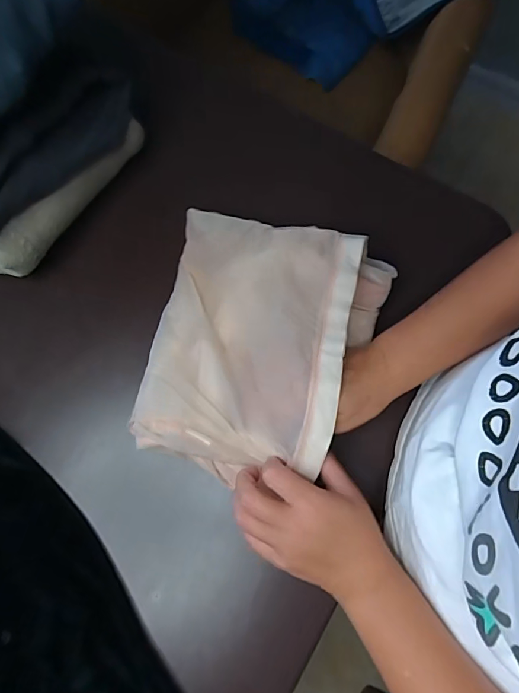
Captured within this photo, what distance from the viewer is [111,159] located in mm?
433

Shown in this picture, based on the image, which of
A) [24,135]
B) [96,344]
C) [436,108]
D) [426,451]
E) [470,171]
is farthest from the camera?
[470,171]

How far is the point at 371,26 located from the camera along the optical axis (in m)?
0.849

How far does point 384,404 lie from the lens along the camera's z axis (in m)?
0.361

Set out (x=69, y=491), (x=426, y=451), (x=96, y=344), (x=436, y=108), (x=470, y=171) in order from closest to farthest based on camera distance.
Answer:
(x=426, y=451)
(x=69, y=491)
(x=96, y=344)
(x=436, y=108)
(x=470, y=171)

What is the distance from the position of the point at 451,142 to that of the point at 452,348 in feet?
3.834

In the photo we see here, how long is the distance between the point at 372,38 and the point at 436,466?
2.975 feet

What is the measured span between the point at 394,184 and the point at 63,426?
0.425 m

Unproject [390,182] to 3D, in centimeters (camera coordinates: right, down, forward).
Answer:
(13.9, -17.5, 45.7)

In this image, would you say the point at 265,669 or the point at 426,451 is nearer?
the point at 426,451

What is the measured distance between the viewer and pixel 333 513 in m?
0.312

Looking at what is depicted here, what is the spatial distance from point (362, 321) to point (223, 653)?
318 millimetres

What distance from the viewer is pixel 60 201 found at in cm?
41.4

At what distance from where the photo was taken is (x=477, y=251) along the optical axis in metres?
0.451

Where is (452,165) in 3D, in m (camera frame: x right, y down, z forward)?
(0.576, -0.539, 1.278)

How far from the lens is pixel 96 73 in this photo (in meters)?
0.403

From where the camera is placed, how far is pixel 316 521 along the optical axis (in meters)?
0.304

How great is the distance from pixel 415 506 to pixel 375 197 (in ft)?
1.023

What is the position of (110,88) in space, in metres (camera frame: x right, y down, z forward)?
(-0.143, -0.248, 0.412)

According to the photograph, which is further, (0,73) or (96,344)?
(96,344)

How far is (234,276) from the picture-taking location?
379 mm

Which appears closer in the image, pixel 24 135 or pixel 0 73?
pixel 0 73

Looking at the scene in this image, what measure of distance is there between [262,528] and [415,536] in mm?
111
